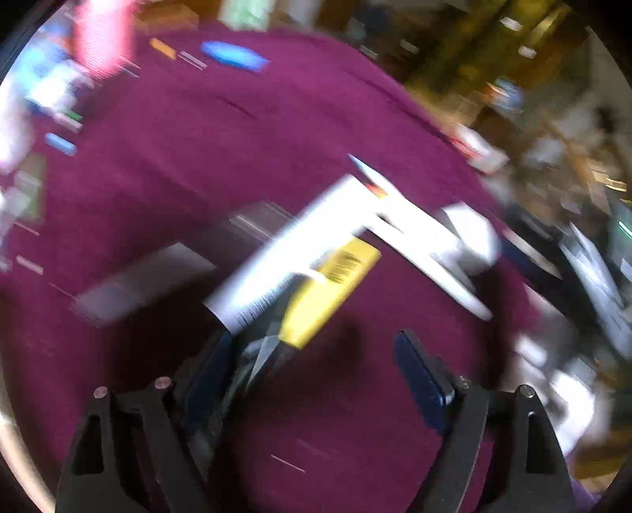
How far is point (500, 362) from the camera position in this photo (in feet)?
0.649

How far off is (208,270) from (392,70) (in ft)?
9.711

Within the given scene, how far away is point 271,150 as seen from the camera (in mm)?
185

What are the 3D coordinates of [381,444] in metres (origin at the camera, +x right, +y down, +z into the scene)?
(0.046, 0.122, 0.127)

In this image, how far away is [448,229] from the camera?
0.193m

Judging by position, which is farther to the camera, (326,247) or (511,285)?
(511,285)

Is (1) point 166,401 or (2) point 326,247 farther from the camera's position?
(2) point 326,247

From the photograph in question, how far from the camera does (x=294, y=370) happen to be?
129 mm

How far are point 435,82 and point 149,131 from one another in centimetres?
217.7

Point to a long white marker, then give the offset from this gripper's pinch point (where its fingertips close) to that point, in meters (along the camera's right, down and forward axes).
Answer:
(292, 253), offset (-0.013, -0.042, 0.014)

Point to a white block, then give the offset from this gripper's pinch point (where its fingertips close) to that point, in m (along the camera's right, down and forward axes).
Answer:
(470, 237), offset (0.150, -0.062, 0.067)

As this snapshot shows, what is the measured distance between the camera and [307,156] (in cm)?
19.6

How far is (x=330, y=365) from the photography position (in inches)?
5.43

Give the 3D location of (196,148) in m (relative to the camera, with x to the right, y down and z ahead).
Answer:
(-0.092, -0.092, 0.159)

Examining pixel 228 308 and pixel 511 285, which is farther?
pixel 511 285

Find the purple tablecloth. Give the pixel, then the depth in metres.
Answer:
(198, 158), 0.156 metres

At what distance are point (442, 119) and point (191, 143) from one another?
2.154 meters

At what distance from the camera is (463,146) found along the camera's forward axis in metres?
1.828

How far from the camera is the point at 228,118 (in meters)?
0.182

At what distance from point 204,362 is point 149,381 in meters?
0.054
